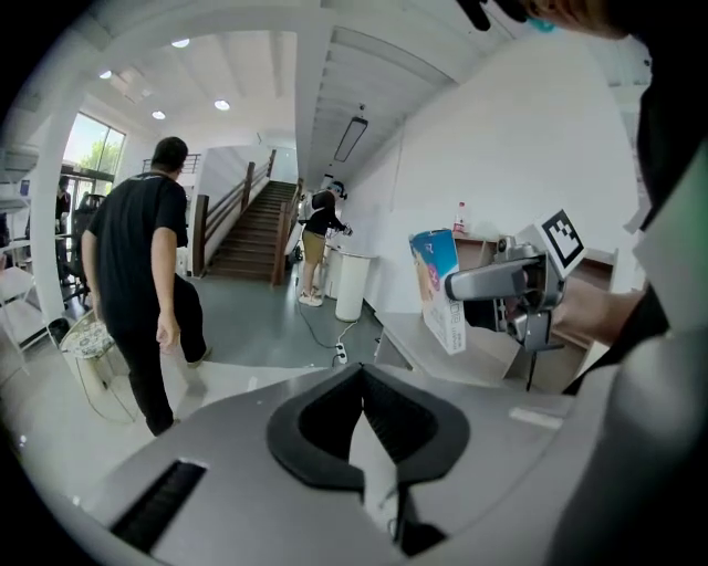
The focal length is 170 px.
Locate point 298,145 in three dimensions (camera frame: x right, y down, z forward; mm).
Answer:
(-1011, -2342, 2308)

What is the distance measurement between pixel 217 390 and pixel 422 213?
2.173m

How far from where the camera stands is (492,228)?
76.9 centimetres

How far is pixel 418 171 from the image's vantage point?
1409 millimetres

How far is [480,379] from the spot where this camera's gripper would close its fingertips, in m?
0.729

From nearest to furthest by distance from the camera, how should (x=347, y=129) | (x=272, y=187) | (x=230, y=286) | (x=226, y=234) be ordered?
(x=347, y=129) → (x=230, y=286) → (x=226, y=234) → (x=272, y=187)

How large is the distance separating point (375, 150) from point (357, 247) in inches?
68.87

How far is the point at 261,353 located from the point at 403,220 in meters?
1.732

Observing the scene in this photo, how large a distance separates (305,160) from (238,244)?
7.292ft

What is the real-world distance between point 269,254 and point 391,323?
108.63 inches

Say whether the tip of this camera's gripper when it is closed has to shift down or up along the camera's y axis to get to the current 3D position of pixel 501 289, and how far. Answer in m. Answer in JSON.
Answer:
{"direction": "up", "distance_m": 0.047}

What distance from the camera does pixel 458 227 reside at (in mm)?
916

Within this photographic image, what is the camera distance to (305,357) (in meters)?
1.125

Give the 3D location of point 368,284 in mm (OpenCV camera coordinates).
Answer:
(163, 41, 2309)

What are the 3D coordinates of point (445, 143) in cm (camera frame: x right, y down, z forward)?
(74.1, -117.1, 107.1)

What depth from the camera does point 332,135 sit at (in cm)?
223.1

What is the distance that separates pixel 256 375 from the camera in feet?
3.049

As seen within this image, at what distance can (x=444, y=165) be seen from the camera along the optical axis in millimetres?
1108

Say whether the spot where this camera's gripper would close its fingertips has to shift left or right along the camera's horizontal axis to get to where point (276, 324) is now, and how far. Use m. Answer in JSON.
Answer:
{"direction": "left", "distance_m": 0.768}

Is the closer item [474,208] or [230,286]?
[474,208]

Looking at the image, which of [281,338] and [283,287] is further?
[283,287]

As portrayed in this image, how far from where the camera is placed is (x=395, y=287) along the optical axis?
5.567 ft

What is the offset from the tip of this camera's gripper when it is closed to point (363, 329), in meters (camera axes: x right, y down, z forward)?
(0.056, 0.444, 1.565)

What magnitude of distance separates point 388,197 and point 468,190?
1.186m

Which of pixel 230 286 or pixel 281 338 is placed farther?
pixel 230 286

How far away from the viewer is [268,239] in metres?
3.124

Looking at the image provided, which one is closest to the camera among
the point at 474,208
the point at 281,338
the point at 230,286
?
the point at 474,208
